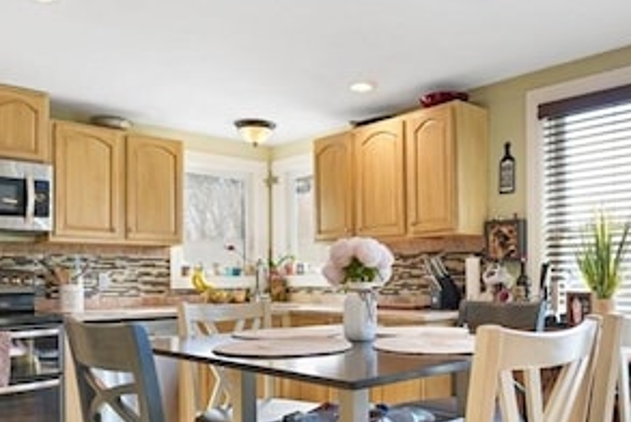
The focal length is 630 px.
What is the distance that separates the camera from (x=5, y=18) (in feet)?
9.86

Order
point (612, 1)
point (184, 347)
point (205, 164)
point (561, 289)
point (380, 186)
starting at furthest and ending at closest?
point (205, 164) → point (380, 186) → point (561, 289) → point (612, 1) → point (184, 347)

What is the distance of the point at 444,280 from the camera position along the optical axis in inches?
156

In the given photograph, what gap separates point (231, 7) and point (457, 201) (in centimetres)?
167

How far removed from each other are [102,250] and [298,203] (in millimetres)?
1629

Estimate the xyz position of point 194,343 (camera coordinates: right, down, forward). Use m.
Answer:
(-0.37, 0.42, 1.96)

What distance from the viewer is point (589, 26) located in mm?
2971

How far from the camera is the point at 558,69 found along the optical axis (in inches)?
138

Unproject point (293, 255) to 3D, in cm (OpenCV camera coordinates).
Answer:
(-17, 39, 538)

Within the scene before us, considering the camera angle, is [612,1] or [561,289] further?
[561,289]

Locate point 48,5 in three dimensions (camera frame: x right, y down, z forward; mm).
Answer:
(-1120, -858, 2874)

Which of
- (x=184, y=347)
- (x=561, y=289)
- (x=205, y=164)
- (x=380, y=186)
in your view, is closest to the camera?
(x=184, y=347)

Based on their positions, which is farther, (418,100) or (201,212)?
(201,212)

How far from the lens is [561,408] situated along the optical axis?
1.21 metres

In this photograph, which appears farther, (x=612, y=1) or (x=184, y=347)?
(x=612, y=1)

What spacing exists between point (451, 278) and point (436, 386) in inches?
33.7

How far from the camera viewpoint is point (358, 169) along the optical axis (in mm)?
4348

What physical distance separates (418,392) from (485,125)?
1.67m

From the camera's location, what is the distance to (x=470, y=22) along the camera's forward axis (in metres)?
2.96

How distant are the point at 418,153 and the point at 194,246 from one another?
2100mm

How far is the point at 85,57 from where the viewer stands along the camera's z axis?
3502 mm

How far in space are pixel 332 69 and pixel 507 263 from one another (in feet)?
4.95

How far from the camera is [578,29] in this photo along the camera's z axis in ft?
9.84
